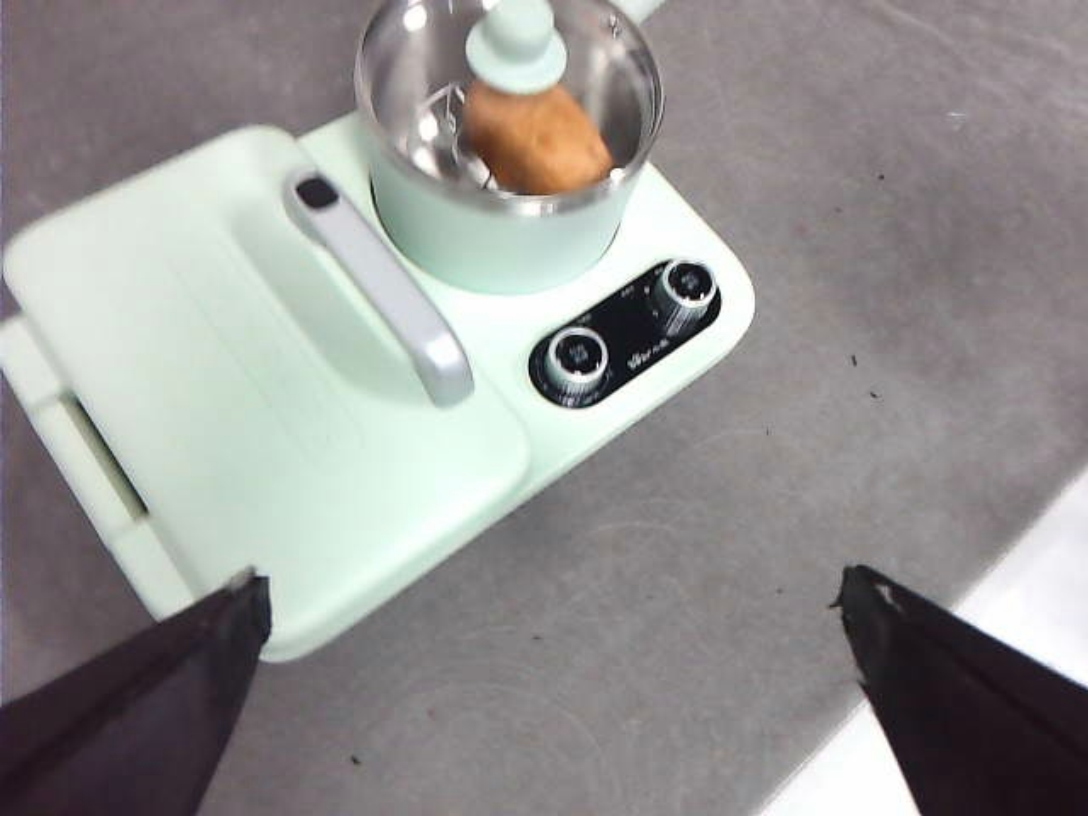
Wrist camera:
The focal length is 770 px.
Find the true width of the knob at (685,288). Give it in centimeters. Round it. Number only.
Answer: 3
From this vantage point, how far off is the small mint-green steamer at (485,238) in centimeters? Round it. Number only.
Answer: 39
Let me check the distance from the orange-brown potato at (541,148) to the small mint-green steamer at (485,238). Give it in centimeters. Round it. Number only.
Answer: 5
